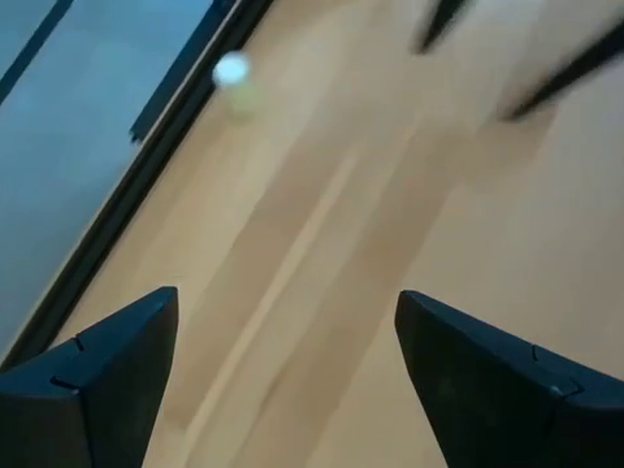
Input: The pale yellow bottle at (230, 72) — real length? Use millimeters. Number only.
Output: 61
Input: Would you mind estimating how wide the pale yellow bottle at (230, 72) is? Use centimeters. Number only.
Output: 2.8
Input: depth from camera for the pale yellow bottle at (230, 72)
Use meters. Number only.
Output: 0.356
